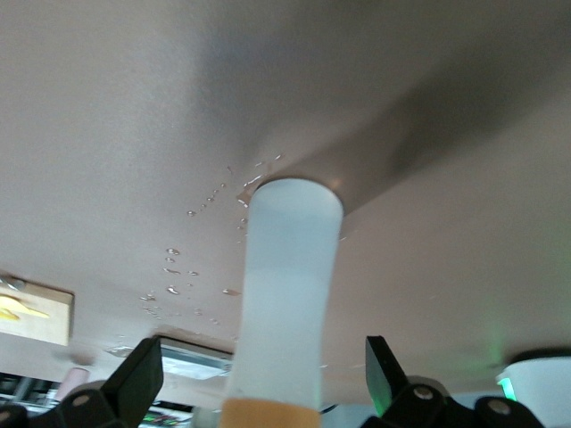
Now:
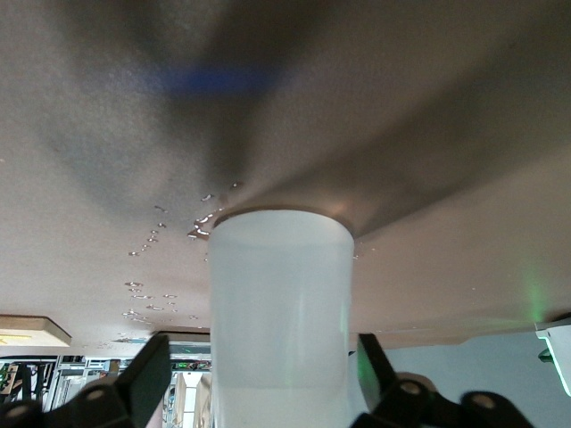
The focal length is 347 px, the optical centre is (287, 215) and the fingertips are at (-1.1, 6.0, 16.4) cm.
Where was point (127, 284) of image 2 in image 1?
[166, 251]
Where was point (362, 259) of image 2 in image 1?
[346, 241]
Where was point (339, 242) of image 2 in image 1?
[332, 217]
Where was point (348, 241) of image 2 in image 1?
[338, 216]
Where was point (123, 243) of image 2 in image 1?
[190, 200]
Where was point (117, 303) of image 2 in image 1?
[144, 279]
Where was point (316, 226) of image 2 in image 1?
[321, 198]
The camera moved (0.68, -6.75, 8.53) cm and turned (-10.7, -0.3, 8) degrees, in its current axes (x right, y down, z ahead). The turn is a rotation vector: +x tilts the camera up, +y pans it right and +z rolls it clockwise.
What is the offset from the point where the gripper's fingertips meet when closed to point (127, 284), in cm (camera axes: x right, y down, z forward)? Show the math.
Match in image 1: (166, 251)
Lens distortion: small
With the camera's turn undone = (166, 251) rotated by (10.7, 0.3, -8) degrees = (170, 202)
Disparity in y = 202 - 284 = -82 px
Pixels from centre = 202 - 215 = -13 px
Depth = (focal length · move down - pixels from centre · move ahead) / disparity = (347 · (-6.75) - (-13) · 8.53) / (-82) = (-2342.25 - (-110.89)) / (-82) = -2231.36 / (-82) = 27.2 cm
Right of the camera ≈ -12.7 cm
Down from the camera ≈ 5.5 cm
Offset = (right, down, depth) - fingertips = (-12.7, 5.5, 27.2) - (-1.1, 6.0, 16.4) = (-11.6, -0.5, 10.8) cm
Would closing now pinch that exact spot? no
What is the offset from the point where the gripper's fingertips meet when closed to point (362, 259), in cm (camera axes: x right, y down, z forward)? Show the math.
Match in image 1: (346, 241)
Lens distortion: small
With the camera's turn undone = (346, 241) rotated by (10.7, 0.3, -8) degrees = (347, 168)
Disparity in y = 168 - 259 = -91 px
Pixels from centre = 168 - 215 = -47 px
Depth = (focal length · move down - pixels from centre · move ahead) / disparity = (347 · (-6.75) - (-47) · 8.53) / (-91) = (-2342.25 - (-400.91)) / (-91) = -1941.34 / (-91) = 21.3 cm
Right of the camera = (x - centre x) · depth / focal length = (362 - 287) · 21.3 / 347 = 4.6 cm
Down from the camera = (y - centre y) · depth / focal length = (259 - 215) · 21.3 / 347 = 2.7 cm
Offset = (right, down, depth) - fingertips = (4.6, 2.7, 21.3) - (-1.1, 6.0, 16.4) = (5.7, -3.3, 4.9) cm
Would closing now pinch that exact spot? no
